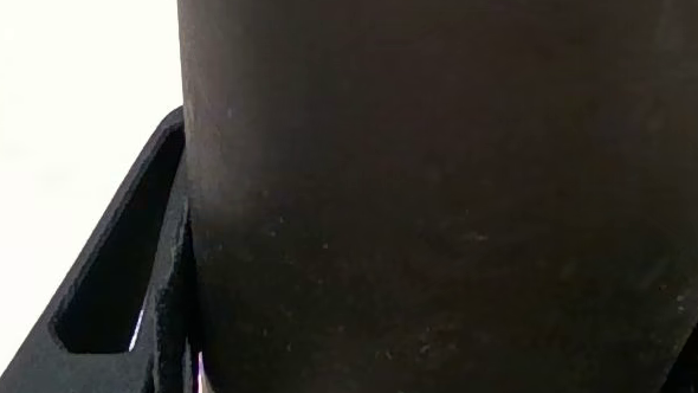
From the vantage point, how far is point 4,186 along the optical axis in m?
0.413

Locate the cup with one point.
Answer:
(516, 108)

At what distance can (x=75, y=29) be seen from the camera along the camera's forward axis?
56.3 cm

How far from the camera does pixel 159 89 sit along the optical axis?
1.674ft

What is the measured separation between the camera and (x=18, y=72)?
50.5 centimetres

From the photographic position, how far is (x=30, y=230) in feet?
1.273

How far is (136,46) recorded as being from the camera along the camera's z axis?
1.817ft

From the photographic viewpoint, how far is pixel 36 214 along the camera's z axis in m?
0.396
